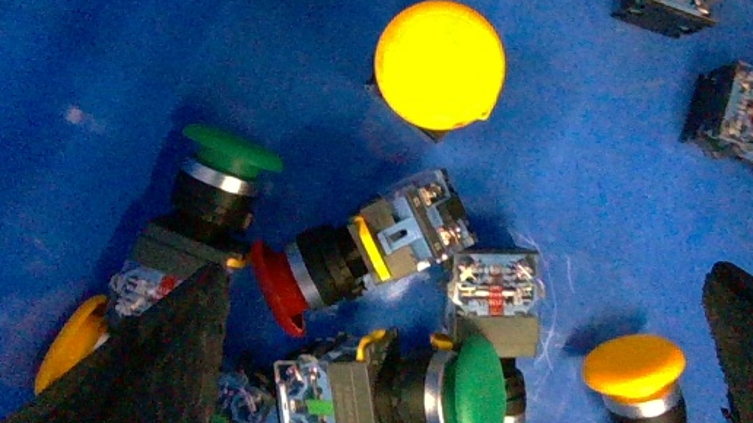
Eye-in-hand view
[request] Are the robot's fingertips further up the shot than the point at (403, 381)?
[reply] Yes.
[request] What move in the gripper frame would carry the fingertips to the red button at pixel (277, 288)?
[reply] 5.1 centimeters left, then 6.4 centimeters down, then 6.6 centimeters forward.
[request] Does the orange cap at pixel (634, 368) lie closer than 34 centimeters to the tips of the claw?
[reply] Yes.
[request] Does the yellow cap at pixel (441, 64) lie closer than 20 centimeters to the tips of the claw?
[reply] Yes.
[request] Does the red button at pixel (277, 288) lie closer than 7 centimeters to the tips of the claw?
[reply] No.
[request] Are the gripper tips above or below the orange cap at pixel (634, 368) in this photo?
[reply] Above.
